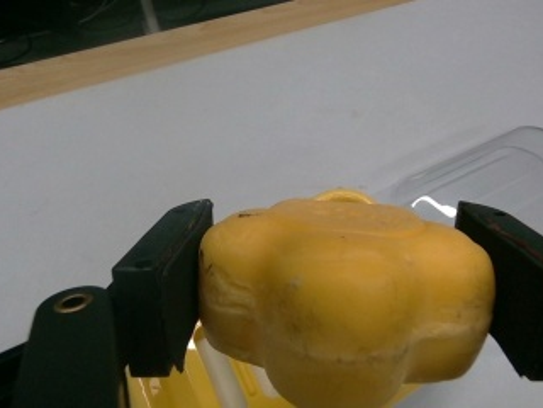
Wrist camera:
farther of the spot at pixel <201, 386> and the yellow toy at <345, 298>: The spot at pixel <201, 386>
the spot at pixel <44, 79> to the spot at pixel <221, 211> depth separation: 101 mm
the spot at pixel <515, 16> depth estimate: 360 mm
the spot at pixel <452, 383> camera depth: 162 mm
straight-line distance the yellow toy at <345, 298> to the spot at pixel <83, 133>: 255 mm
the spot at pixel <165, 162> z-depth: 246 mm
